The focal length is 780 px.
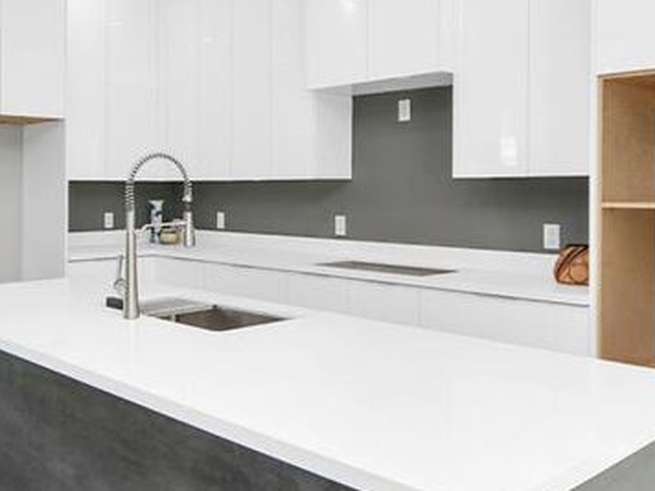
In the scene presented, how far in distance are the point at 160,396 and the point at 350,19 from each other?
2.94 m

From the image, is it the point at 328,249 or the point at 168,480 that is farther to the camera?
the point at 328,249

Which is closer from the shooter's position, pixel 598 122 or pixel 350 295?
pixel 598 122

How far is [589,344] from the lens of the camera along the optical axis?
317cm

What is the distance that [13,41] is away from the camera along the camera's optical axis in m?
4.22

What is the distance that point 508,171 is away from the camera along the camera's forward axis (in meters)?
3.62

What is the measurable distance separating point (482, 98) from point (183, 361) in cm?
230

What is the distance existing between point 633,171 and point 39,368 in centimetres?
237

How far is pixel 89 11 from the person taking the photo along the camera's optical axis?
4.89 metres

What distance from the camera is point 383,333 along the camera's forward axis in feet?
7.27

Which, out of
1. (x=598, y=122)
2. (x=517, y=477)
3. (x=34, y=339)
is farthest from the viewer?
(x=598, y=122)

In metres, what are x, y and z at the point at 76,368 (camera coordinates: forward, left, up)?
(1.81, 0.60, -0.29)

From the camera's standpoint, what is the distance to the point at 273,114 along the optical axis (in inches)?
184

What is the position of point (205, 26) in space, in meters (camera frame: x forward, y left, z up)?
(5.06, 0.83, 1.46)

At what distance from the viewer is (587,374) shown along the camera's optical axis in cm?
185

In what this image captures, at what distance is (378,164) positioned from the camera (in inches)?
184

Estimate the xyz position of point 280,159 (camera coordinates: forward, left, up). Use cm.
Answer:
(467, 30, 53)

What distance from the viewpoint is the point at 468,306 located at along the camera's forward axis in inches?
139

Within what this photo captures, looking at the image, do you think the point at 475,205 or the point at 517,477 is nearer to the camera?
the point at 517,477

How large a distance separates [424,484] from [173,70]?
4551mm

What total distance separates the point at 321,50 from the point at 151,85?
5.14ft

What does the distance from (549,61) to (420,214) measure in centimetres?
128

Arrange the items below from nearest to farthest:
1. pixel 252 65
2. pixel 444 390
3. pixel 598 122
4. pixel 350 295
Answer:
pixel 444 390 → pixel 598 122 → pixel 350 295 → pixel 252 65
